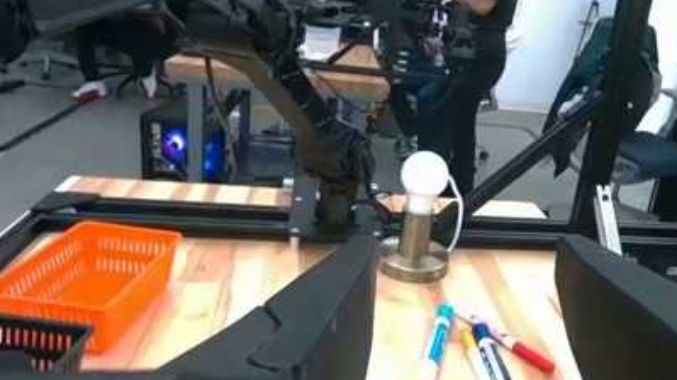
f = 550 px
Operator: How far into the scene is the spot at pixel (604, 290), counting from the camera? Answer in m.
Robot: Roughly 0.081 m.
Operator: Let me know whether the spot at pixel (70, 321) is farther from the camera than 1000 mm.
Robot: No.
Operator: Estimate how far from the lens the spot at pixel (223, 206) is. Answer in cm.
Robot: Roughly 80.7 cm.
